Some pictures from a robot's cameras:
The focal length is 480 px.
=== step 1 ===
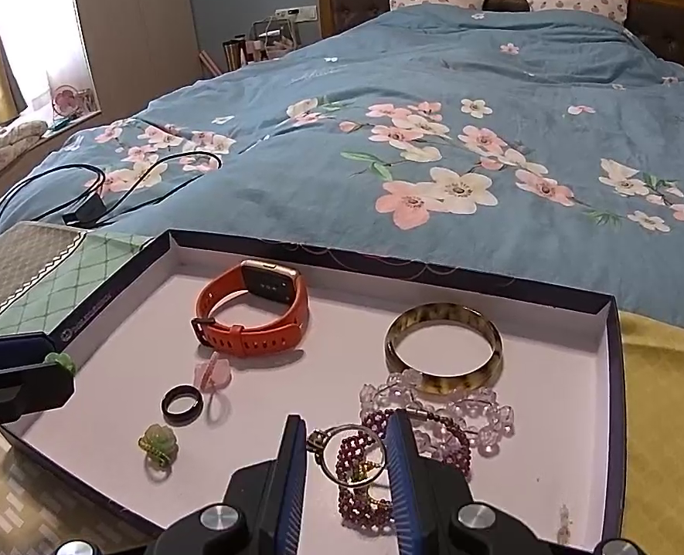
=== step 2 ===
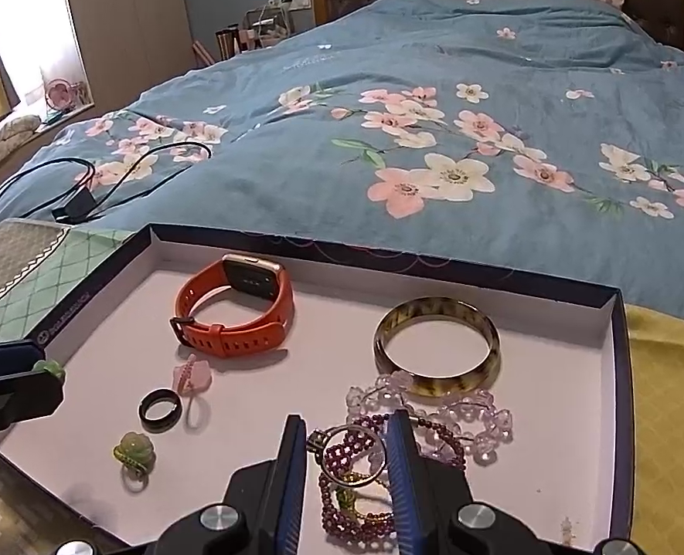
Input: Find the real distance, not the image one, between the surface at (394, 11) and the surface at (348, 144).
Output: 1.44 m
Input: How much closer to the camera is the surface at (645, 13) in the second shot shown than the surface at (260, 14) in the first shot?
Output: 0.97 m
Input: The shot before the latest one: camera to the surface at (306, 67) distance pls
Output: 1.30 m
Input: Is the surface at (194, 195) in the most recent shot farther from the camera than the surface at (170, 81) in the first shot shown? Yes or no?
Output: No
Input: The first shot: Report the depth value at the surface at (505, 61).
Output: 1.22 m
